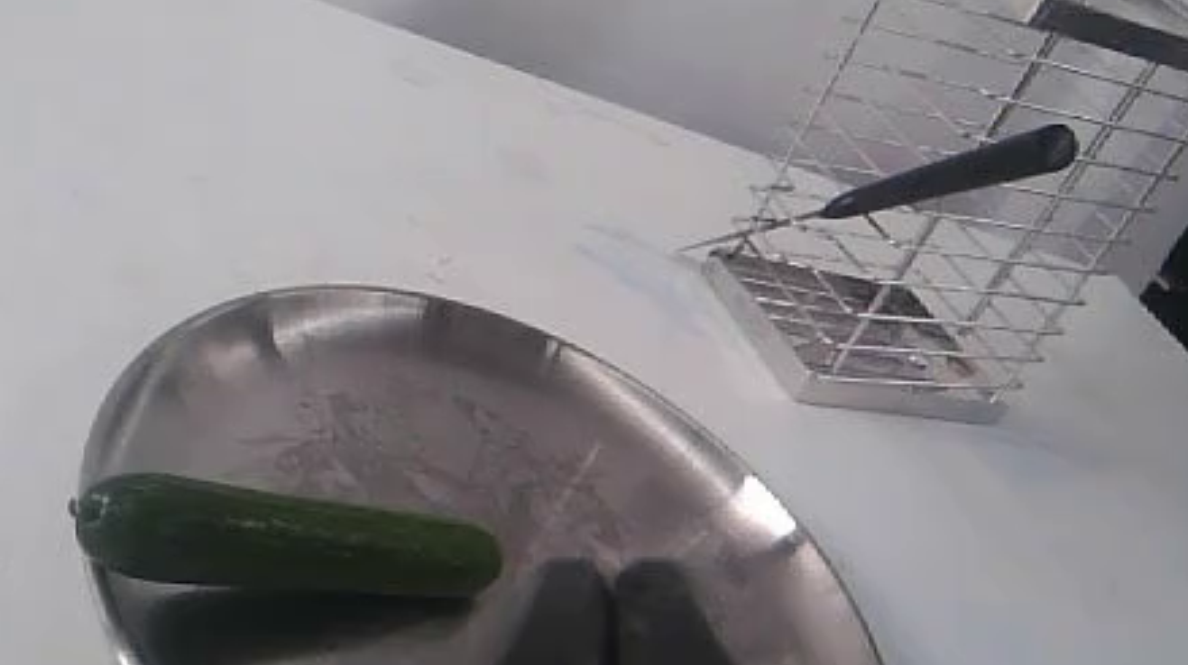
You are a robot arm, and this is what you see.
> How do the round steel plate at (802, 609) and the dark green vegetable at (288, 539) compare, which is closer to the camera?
dark green vegetable
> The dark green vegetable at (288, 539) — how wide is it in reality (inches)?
1.0
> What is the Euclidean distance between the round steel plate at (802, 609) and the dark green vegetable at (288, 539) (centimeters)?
18.3
